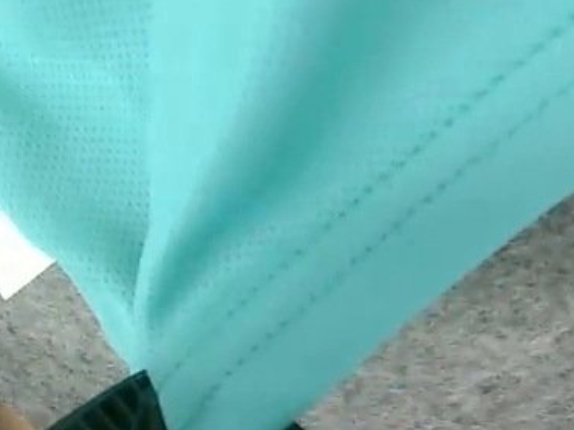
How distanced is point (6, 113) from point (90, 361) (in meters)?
0.07

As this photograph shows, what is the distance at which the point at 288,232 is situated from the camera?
0.11 meters

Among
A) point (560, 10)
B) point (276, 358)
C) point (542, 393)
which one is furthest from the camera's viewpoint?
point (542, 393)

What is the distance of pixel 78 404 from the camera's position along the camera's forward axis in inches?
7.31

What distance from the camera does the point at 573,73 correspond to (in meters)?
0.10

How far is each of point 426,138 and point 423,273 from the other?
0.02 m

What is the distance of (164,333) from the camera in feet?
0.41

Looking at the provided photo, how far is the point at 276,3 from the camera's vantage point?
98 millimetres

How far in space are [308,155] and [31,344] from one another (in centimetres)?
10.7

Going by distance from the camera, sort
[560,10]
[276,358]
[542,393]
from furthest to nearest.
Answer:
[542,393], [276,358], [560,10]

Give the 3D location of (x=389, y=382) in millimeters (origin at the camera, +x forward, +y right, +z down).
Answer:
(161, 24, 39)

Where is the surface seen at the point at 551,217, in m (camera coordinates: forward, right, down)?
(0.130, 0.047, 0.001)

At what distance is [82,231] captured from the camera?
134 millimetres

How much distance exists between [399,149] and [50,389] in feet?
0.42

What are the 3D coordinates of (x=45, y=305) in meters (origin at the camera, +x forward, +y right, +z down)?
(0.168, -0.060, 0.022)

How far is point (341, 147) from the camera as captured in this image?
0.11 meters

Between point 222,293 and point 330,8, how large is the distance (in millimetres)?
48

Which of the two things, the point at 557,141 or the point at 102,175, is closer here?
the point at 557,141

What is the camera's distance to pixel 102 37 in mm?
117

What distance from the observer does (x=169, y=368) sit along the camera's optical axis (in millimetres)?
121

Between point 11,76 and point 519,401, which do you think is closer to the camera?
point 11,76

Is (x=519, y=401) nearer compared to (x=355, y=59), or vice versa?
(x=355, y=59)
